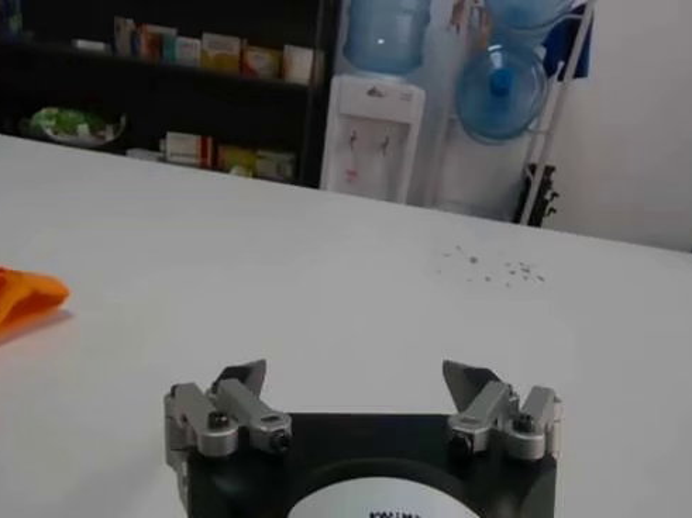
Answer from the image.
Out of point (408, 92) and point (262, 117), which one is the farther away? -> Point (262, 117) is further.
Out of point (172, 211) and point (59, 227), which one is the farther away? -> Point (172, 211) is further.
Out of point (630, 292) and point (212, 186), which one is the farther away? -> Point (212, 186) is further.
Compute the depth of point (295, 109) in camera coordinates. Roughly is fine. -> The camera is 1.81 m from point (295, 109).
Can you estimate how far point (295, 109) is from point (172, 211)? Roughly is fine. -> About 1.40 m, straight-line.
